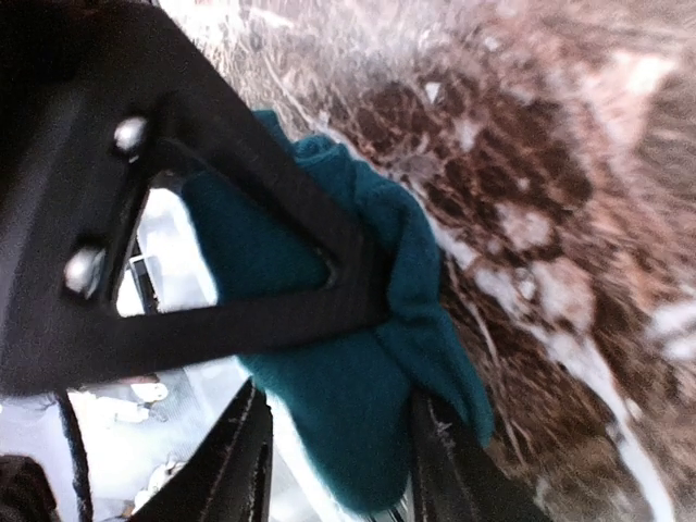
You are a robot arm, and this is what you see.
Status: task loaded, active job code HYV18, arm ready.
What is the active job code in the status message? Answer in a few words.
HYV18
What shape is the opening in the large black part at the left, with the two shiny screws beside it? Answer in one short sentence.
The opening is roughly triangular.
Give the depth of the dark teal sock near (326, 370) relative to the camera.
The depth is 0.074 metres.
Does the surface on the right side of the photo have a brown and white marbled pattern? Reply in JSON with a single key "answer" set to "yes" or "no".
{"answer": "yes"}
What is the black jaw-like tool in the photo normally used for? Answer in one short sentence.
It is used for gripping and picking up objects.
